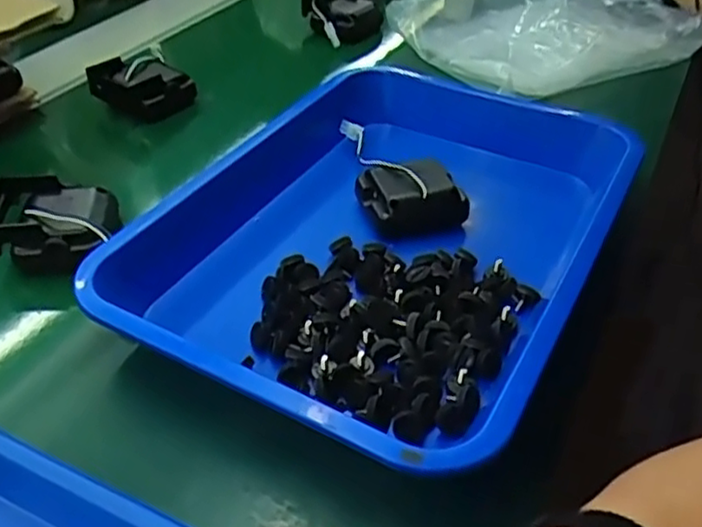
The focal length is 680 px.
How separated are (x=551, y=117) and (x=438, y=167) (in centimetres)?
11.8

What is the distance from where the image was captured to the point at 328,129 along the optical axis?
1.936 feet

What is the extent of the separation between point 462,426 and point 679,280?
0.73 m

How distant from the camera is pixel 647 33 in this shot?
2.508ft

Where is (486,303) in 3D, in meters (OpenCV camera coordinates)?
(0.085, 0.025, 0.425)

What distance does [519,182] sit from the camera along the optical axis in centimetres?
55.7

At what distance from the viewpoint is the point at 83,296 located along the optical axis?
1.256ft

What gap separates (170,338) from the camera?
0.36 m

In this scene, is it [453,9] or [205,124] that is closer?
[453,9]

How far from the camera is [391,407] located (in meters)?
0.37

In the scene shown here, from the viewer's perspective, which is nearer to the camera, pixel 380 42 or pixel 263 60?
pixel 380 42

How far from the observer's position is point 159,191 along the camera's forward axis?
137.0 cm

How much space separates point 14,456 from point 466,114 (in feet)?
1.41

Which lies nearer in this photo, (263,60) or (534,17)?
(534,17)

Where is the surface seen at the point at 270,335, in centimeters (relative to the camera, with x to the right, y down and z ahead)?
(-4.8, 4.3, 40.8)

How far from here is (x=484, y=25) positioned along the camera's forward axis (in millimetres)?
792

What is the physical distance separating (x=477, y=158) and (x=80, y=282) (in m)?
0.33

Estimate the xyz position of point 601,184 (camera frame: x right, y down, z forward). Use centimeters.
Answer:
(19.2, -6.1, 52.3)

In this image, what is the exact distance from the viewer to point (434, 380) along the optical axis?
0.38 m

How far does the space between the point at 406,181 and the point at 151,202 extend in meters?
0.99

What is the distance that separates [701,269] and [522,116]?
21.13 inches

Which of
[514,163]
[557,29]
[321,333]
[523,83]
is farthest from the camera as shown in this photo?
[557,29]

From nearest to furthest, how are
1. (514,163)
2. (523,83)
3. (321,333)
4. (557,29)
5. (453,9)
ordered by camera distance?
(321,333), (514,163), (523,83), (557,29), (453,9)
